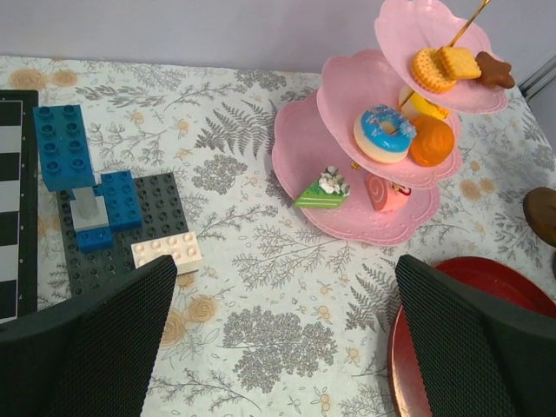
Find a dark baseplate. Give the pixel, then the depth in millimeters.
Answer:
(157, 204), 436 millimeters

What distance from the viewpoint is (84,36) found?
484 millimetres

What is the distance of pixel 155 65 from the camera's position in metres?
0.540

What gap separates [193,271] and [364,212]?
9.55 inches

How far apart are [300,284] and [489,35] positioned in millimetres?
547

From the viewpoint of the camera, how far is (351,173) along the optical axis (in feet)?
1.769

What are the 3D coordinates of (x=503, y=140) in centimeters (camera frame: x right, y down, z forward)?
(41.5, -12.5, 66.7)

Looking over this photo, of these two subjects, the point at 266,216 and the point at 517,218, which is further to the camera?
the point at 517,218

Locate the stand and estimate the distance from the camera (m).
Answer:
(305, 155), 0.529 m

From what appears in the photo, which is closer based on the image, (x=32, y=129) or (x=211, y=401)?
(x=211, y=401)

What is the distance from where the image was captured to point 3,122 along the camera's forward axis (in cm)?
42.7

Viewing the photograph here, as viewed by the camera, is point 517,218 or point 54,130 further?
point 517,218

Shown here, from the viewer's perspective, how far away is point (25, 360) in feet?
0.212

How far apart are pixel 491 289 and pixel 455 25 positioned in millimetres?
351

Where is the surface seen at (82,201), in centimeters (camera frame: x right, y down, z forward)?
(-18.1, -0.6, 35.3)

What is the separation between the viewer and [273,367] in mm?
401

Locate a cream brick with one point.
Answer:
[168, 252]

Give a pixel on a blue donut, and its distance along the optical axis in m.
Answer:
[383, 132], 0.399 m

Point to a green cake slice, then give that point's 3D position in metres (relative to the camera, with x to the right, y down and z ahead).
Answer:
[322, 189], at (0.056, -0.023, 0.465)

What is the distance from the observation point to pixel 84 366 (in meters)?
0.083

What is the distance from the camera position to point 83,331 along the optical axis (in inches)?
3.26

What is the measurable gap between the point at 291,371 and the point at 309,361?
0.077ft
